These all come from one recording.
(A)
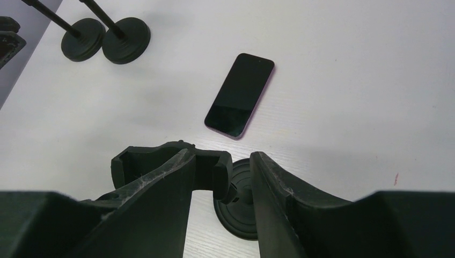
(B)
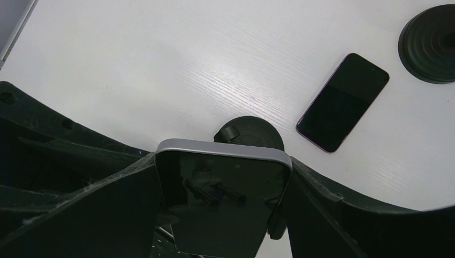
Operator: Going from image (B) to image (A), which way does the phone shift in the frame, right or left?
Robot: left
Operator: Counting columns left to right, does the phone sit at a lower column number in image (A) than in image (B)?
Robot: yes
